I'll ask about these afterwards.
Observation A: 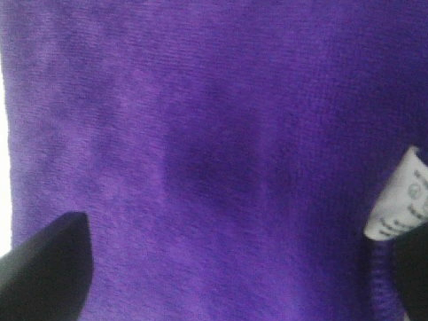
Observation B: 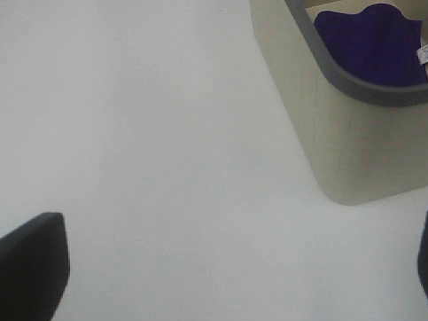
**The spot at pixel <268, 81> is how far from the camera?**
It's about 58 cm away.

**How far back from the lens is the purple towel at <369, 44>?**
Depth: 55 cm.

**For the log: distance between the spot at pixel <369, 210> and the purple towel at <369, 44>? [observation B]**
22 cm or so.

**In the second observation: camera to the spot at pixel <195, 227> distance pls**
48 cm.

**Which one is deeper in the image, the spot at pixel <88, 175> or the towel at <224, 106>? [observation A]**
The spot at pixel <88, 175> is further away.

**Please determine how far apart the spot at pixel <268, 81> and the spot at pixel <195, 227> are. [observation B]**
Best guess: 22 cm.

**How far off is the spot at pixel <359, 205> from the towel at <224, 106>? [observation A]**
Around 5 cm.

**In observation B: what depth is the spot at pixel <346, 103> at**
Approximately 33 cm.

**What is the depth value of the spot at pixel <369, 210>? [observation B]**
48 cm.

